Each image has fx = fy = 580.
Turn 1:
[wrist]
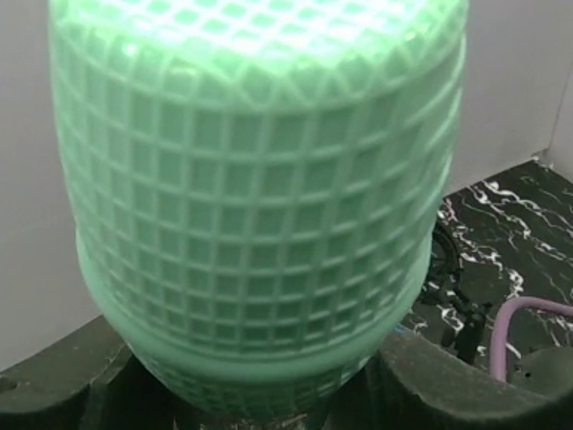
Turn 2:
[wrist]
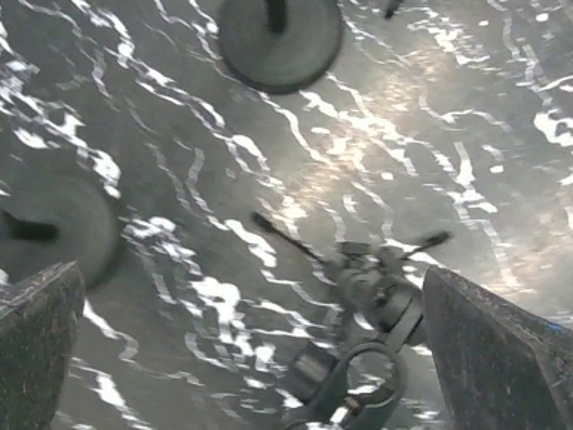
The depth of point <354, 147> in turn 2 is 49.8 cm.
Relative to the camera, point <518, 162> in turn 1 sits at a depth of 111.0 cm.
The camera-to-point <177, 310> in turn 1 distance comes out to 6.4 cm.
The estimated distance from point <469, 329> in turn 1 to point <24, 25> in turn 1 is 54.8 cm.
